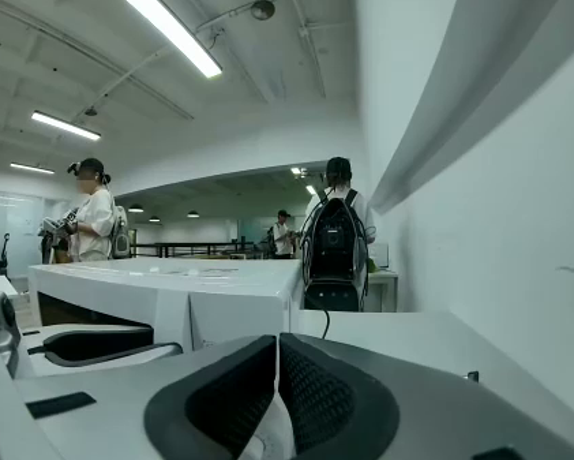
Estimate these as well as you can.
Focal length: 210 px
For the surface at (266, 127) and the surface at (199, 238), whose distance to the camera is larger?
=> Between the surface at (266, 127) and the surface at (199, 238), the object deeper in the scene is the surface at (199, 238).
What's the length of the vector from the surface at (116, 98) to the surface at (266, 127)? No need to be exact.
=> The estimated distance from the surface at (266, 127) to the surface at (116, 98) is 2.6 m.
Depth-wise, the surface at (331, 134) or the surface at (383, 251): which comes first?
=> Looking at the surface at (331, 134) and the surface at (383, 251), what sits nearer the lens is the surface at (383, 251).
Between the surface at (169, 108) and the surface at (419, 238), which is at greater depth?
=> Of the surface at (169, 108) and the surface at (419, 238), the more distant from the viewpoint is the surface at (169, 108).
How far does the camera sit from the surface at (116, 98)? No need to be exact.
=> The surface at (116, 98) is at a depth of 2.5 m.
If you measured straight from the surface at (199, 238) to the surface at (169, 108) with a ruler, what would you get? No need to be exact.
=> Taking depth into account, the surface at (199, 238) and the surface at (169, 108) are 3.0 m apart.
